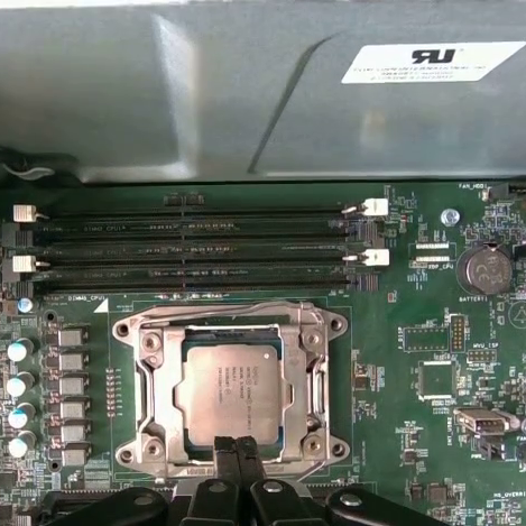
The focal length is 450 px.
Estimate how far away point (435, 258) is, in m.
0.197
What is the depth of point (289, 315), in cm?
19.3
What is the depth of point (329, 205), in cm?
19.5
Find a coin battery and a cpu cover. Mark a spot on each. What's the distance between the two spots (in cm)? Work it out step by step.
Coin battery: pixel (488, 270), depth ~ 19.2 cm
Cpu cover: pixel (163, 393), depth ~ 18.9 cm
Offset across the image ~ 15.0 cm
Depth offset = 19.2 - 18.9 = 0.3 cm
Distance = sqrt(offset across the image**2 + depth offset**2) = sqrt(15.0**2 + 0.3**2) = 15.0 cm
